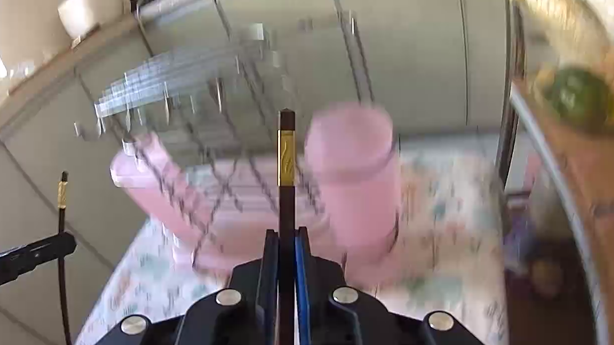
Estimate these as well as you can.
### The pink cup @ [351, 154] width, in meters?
0.060m.

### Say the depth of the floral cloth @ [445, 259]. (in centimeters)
26.8cm.

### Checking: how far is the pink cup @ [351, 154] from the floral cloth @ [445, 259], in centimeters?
17.7cm.

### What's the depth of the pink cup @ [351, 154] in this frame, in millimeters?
187mm.

